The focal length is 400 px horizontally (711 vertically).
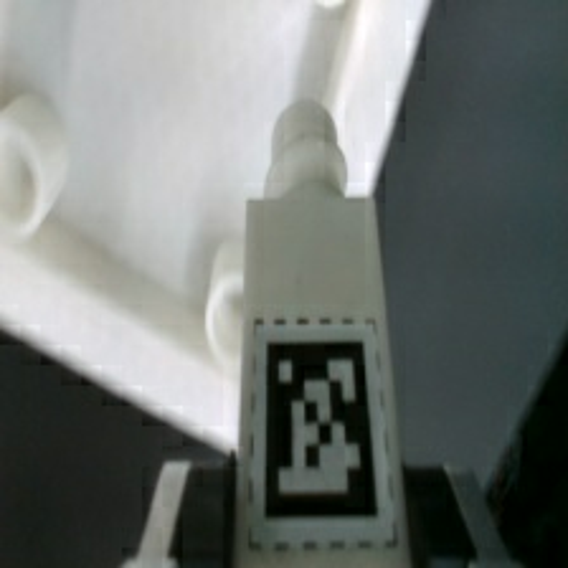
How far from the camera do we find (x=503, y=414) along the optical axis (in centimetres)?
27.5

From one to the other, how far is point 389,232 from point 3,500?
28.6 cm

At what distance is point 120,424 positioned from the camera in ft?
0.88

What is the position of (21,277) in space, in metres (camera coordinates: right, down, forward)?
(-0.138, -0.001, 0.209)

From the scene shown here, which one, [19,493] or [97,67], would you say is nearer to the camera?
[97,67]

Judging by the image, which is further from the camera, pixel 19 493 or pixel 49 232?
pixel 19 493

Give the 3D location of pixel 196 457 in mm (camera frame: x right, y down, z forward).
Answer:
(-64, 70, 278)

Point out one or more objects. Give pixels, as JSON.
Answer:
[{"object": "tagged white leg", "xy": [315, 356]}]

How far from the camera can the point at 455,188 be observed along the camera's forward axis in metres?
0.23

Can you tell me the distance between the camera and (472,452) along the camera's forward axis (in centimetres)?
28.4

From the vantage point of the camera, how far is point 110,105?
213 millimetres

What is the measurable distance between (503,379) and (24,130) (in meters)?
0.29

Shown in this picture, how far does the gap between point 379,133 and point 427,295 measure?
3.33 inches

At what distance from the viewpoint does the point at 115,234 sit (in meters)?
0.23

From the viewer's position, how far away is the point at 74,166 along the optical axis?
8.68 inches

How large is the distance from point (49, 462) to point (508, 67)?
31.6 cm

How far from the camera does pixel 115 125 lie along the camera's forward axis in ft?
0.71

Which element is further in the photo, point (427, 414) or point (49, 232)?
point (427, 414)
